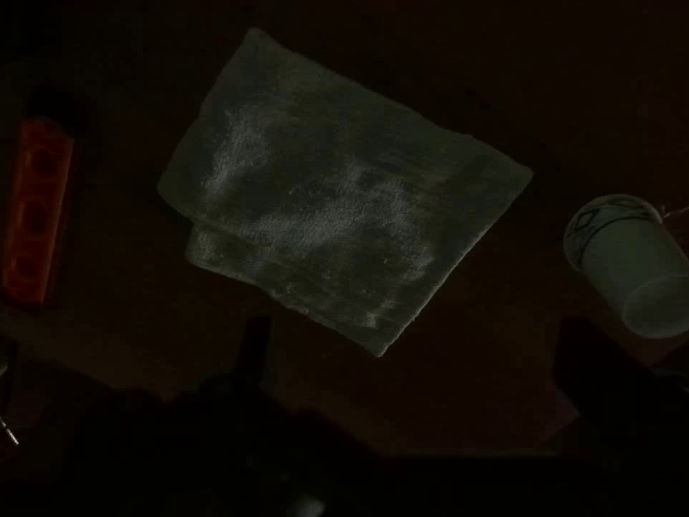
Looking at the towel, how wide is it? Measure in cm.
For the towel, the width is 24.3 centimetres.
